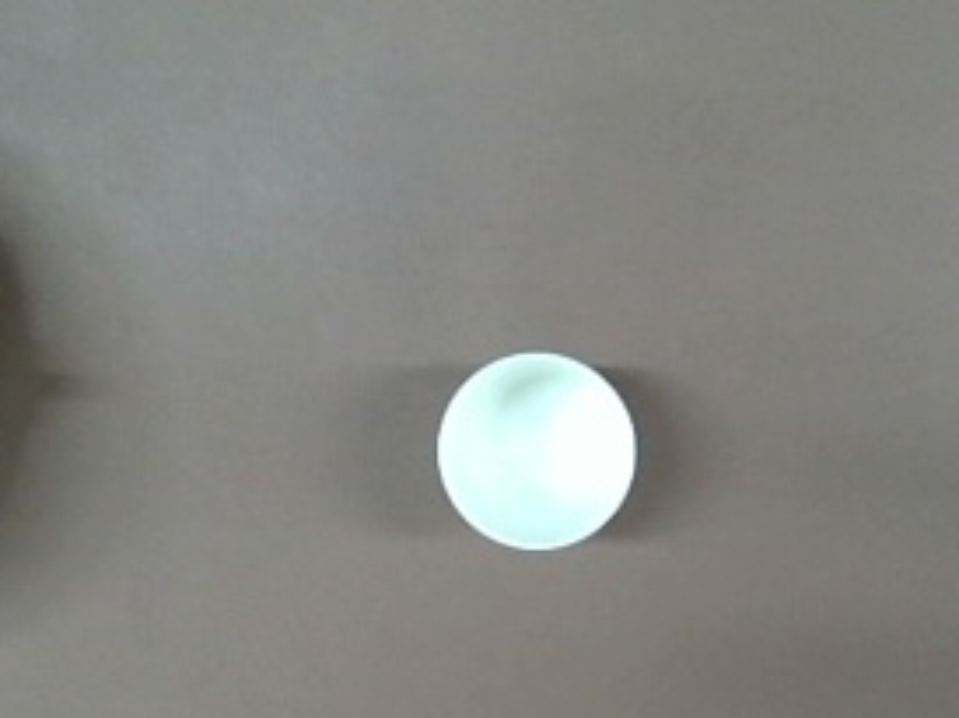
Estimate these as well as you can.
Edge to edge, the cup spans 7.6 centimetres.
